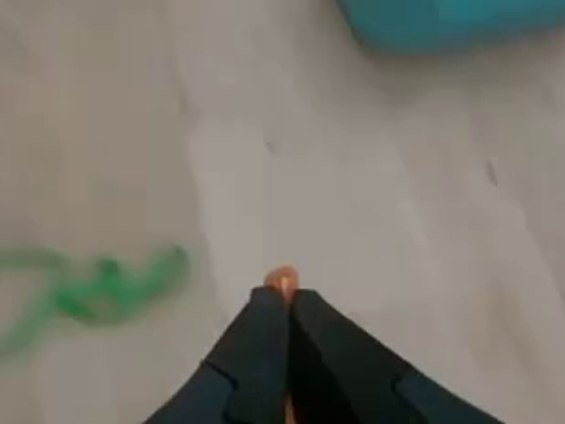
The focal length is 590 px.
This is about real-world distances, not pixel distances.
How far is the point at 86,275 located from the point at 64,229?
0.024 m

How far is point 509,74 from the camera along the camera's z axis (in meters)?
0.302

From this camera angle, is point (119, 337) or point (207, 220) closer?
point (119, 337)

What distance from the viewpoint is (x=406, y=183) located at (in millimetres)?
273

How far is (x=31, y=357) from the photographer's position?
0.746ft

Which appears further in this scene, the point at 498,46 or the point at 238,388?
the point at 498,46

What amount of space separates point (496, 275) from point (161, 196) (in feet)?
0.485

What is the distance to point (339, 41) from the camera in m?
0.302

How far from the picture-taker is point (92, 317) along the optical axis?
235 mm

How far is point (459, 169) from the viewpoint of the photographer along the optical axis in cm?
27.8

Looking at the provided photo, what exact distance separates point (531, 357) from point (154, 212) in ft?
0.547

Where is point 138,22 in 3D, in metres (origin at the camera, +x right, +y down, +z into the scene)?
(-0.074, -0.096, 0.296)

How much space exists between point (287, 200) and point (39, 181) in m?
0.111

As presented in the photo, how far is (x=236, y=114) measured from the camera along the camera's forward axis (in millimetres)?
280

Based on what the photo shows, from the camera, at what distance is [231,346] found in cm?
7.9

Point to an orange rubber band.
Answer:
(278, 282)

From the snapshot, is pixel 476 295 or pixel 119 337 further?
pixel 476 295

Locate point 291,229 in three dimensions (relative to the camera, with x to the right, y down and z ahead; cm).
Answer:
(0.3, 0.8, 25.9)
